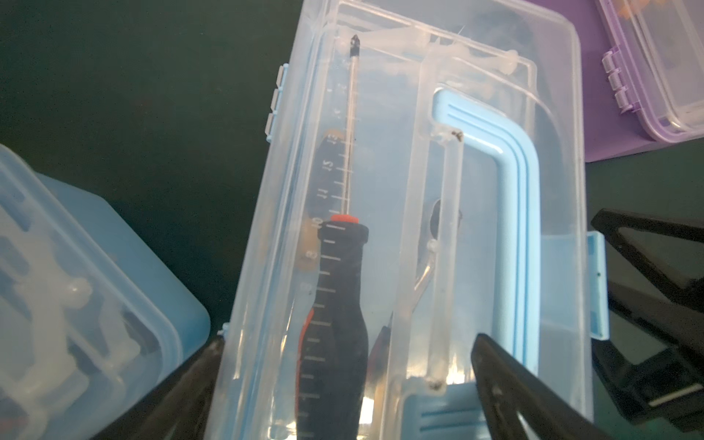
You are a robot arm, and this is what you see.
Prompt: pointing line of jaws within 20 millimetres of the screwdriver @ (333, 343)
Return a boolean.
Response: True

